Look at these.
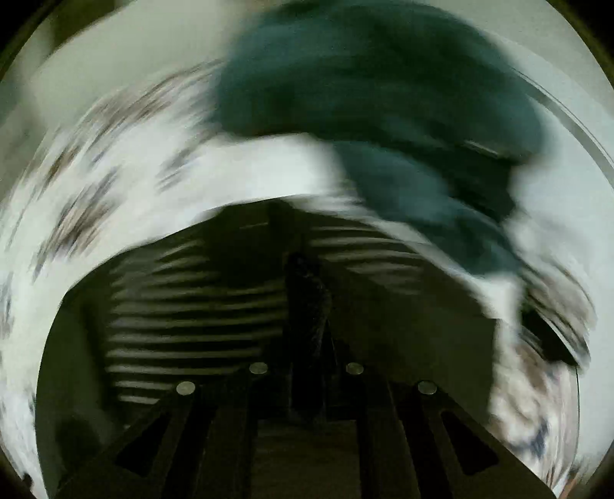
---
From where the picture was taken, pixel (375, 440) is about 0.048 m away.
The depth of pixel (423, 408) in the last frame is 0.059 m.
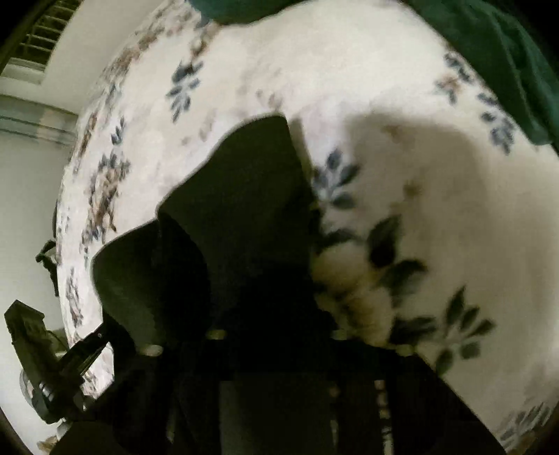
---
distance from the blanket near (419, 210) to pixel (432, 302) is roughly 0.057 m
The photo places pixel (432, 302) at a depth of 0.102 m.
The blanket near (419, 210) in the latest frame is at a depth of 0.107 m.
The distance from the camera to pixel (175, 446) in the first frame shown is 0.042 m.
